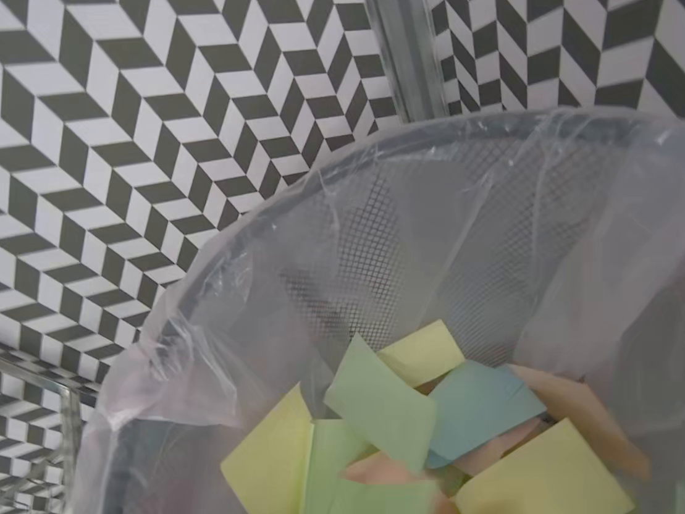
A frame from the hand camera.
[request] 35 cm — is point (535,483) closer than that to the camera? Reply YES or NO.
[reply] YES
